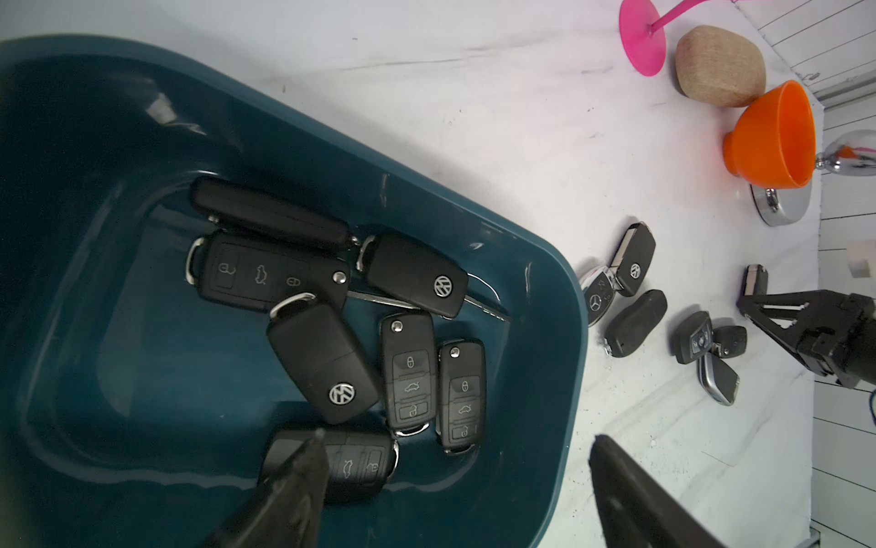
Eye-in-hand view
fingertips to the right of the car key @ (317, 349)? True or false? True
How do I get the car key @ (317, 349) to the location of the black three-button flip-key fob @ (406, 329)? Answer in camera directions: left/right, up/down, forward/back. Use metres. right: 0.037, up: 0.004, forward: 0.028
